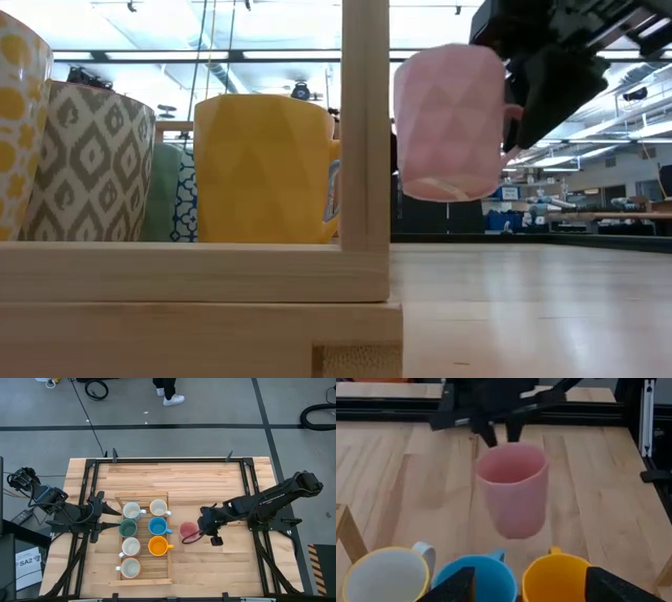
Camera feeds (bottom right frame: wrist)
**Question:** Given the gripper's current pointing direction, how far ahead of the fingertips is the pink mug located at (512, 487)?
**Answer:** 11.4 inches.

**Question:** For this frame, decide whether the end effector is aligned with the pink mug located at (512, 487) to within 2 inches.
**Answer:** Yep.

